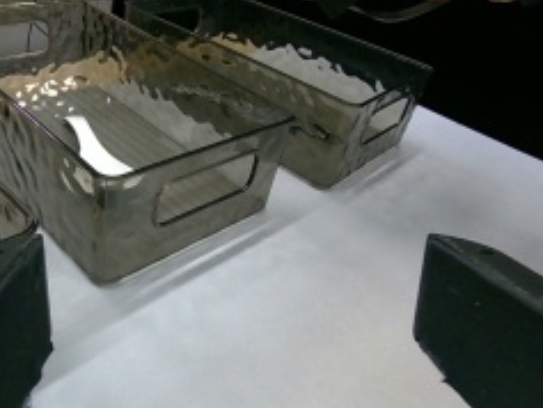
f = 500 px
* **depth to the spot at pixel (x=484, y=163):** 20.9in.
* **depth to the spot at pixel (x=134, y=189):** 9.7in.
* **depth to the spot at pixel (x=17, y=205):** 7.9in.
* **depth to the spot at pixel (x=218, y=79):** 14.6in.
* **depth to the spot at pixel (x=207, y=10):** 22.7in.
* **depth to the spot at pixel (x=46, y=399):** 8.3in.
